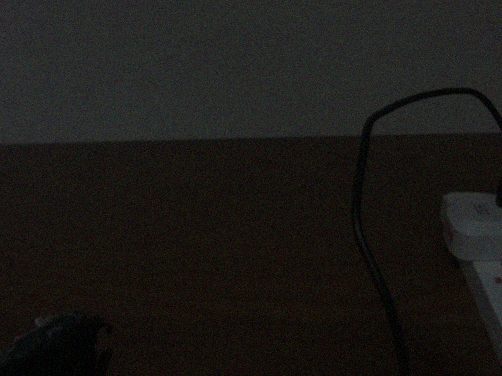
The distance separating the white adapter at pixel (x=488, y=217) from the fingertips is 28.0 cm.
